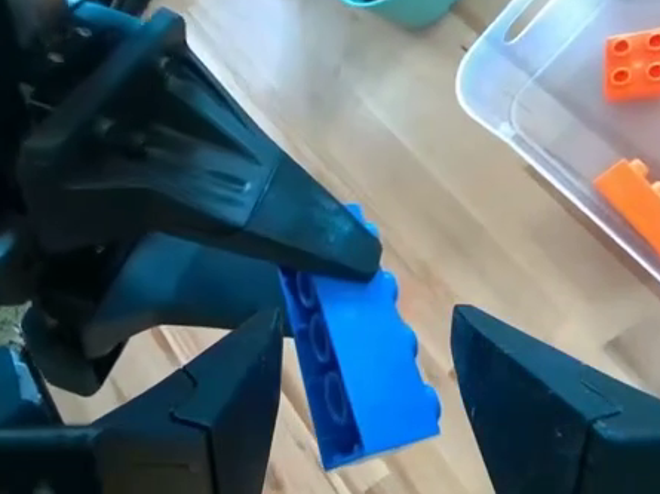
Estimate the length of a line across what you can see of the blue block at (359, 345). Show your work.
Physical size ≈ 4.4 cm
Opposite edges: (344, 281), (385, 450)
Apparent size = √((385 - 344)² + (450 - 281)²) = 174 px
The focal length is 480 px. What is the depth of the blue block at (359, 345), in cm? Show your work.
Distance = focal length × physical size / apparent size = 480 × 4.4 / 174 = 12.1 cm
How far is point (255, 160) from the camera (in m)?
0.129
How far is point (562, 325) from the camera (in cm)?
30.7
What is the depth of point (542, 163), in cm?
31.2
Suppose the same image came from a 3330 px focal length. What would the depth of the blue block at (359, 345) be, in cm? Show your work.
Distance = focal length × physical size / apparent size = 3330 × 4.4 / 174 = 84.2 cm
